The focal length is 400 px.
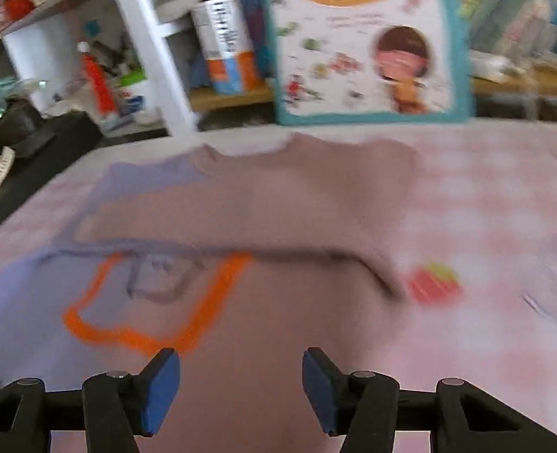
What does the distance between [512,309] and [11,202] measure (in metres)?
0.653

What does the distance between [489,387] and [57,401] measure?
0.192m

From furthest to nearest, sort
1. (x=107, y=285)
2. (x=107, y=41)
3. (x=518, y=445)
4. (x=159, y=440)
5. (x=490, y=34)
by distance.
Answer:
(x=107, y=41)
(x=490, y=34)
(x=107, y=285)
(x=159, y=440)
(x=518, y=445)

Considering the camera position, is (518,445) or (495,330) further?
(495,330)

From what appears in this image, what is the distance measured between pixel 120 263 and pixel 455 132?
1.204 feet

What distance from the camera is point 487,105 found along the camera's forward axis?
44.2 cm

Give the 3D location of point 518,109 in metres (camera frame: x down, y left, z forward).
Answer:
(-0.148, -0.297, 0.422)

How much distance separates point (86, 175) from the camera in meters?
0.569

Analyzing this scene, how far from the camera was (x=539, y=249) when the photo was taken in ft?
0.797

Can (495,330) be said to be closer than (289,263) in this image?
Yes

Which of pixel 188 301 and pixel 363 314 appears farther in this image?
pixel 188 301

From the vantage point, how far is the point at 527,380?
17.1 centimetres

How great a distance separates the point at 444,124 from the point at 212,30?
32.5 centimetres

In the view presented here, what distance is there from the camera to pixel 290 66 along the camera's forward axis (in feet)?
1.607

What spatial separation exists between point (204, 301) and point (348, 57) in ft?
1.140

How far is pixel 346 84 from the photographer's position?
0.469 metres

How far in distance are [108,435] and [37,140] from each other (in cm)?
68.0

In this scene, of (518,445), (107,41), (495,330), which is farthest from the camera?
(107,41)

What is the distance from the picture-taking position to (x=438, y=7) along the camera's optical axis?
394mm

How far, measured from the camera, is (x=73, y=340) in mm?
258

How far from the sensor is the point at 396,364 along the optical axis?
203 mm

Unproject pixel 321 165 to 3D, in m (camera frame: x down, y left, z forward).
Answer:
(-0.056, -0.039, 0.367)

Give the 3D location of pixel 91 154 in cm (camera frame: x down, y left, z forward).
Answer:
(-13.4, 33.2, 66.5)
